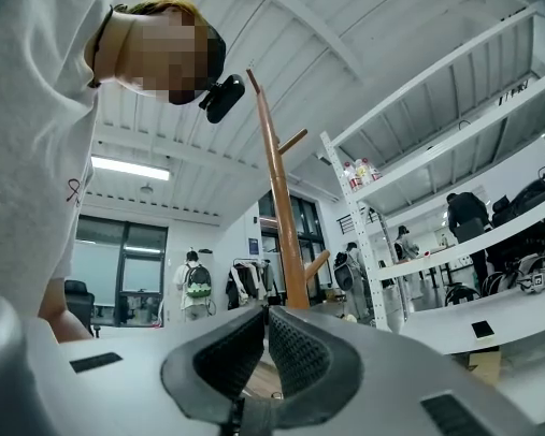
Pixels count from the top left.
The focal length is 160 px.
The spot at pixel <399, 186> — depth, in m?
roughly 0.72 m
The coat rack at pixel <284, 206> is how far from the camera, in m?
roughly 0.29 m
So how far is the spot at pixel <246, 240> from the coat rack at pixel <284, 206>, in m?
roughly 3.94 m
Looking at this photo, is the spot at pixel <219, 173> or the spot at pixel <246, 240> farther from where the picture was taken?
the spot at pixel <246, 240>
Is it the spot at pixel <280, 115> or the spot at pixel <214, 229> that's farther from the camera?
the spot at pixel <214, 229>
